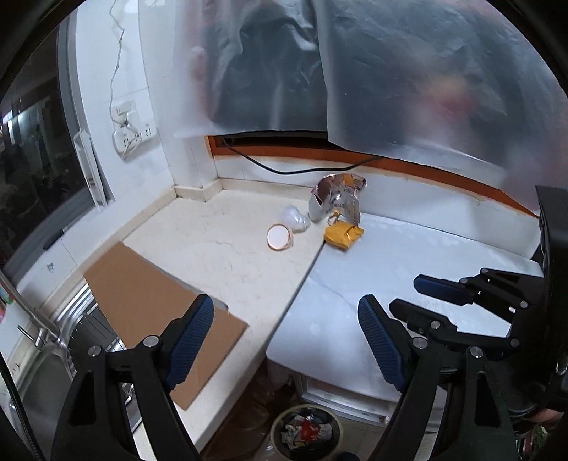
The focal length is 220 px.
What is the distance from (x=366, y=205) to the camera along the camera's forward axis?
492mm

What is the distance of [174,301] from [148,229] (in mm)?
330

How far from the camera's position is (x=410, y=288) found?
32.1 cm

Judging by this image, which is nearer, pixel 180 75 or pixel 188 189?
pixel 180 75

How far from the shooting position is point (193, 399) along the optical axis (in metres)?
0.212

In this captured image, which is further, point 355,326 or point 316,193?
point 316,193

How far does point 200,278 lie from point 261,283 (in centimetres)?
12.3

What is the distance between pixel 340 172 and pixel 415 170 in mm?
172

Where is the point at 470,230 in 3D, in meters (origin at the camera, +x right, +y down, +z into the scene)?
(0.441, -0.022, 0.372)

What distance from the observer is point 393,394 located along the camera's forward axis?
0.199 metres

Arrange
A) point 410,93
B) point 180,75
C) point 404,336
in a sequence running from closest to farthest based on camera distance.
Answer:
1. point 404,336
2. point 410,93
3. point 180,75

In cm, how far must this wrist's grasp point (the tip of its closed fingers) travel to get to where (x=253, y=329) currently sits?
20.1

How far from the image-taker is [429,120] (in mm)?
258

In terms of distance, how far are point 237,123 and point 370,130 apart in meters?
0.290

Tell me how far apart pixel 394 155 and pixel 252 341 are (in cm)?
36.4

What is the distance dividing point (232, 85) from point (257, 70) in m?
0.070

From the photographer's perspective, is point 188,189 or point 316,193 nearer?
point 316,193

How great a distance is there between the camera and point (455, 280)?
0.311 meters

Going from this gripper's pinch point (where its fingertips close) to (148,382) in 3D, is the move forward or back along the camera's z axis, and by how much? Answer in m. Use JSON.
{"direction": "back", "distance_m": 0.081}

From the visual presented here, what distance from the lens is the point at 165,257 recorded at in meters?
0.449

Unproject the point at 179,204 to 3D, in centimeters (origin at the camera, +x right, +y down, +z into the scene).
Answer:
(-34.0, -11.7, 65.2)

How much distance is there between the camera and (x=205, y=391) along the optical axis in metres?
0.226

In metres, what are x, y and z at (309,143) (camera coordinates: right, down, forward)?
(0.062, -0.231, 0.481)

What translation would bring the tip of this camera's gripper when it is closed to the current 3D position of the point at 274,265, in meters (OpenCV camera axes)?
(-0.015, 0.012, 0.269)

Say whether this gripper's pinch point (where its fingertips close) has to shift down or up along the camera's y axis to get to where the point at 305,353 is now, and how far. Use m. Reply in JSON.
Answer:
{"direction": "down", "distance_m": 0.119}

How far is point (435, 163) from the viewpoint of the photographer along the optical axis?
0.958 feet

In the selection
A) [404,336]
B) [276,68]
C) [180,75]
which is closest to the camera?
[404,336]
